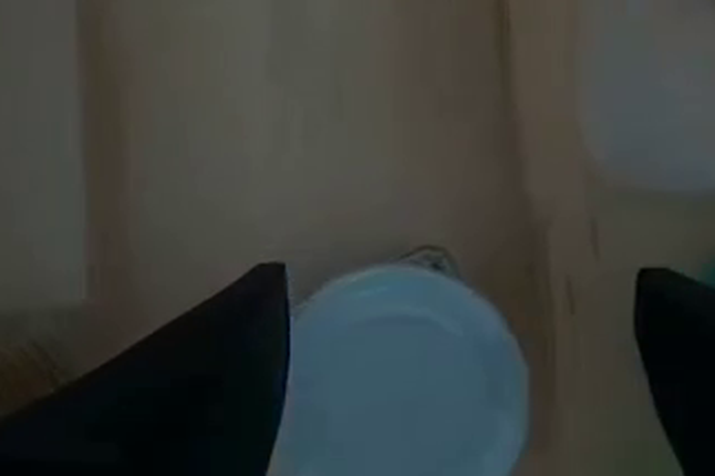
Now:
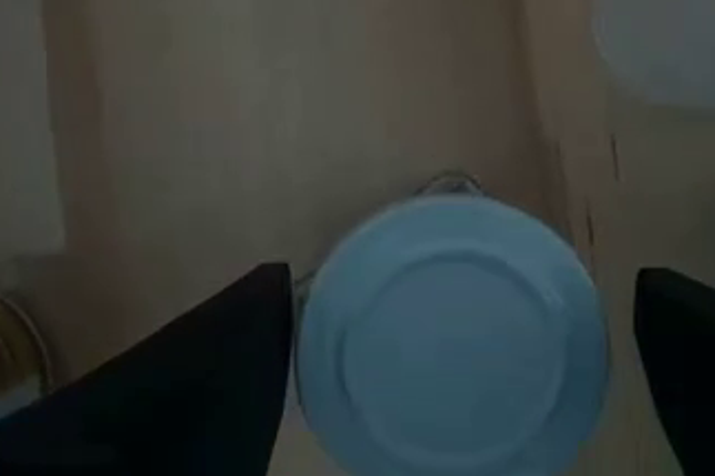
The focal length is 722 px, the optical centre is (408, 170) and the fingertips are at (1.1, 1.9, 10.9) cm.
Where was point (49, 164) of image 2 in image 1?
[79, 224]
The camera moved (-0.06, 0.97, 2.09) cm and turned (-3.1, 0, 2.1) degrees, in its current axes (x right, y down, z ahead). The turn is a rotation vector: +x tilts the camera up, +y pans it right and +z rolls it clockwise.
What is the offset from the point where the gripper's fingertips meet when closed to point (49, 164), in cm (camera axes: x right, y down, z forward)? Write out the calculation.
Match in image 1: (79, 224)
Lens distortion: small
Corrected for the turn = (79, 224) rotated by (3.1, 0, -2.1) degrees = (81, 197)
Disparity in y = 197 - 164 = 33 px
Pixels from centre = 197 - 170 = 27 px
Depth = (focal length * move down - pixels from centre * move ahead) / disparity = (722 * 0.97 - 27 * 2.09) / 33 = (700.34 - 56.43) / 33 = 643.91 / 33 = 19.5 cm
Right of the camera = (x - centre x) * depth / focal length = (49 - 408) * 19.5 / 722 = -9.7 cm
Down from the camera = (y - centre y) * depth / focal length = (164 - 170) * 19.5 / 722 = -0.2 cm
From the fingertips = (right, down, depth) - fingertips = (-9.7, -0.2, 19.5) - (1.1, 1.9, 10.9) = (-10.8, -2.1, 8.6) cm
Between the fingers? no
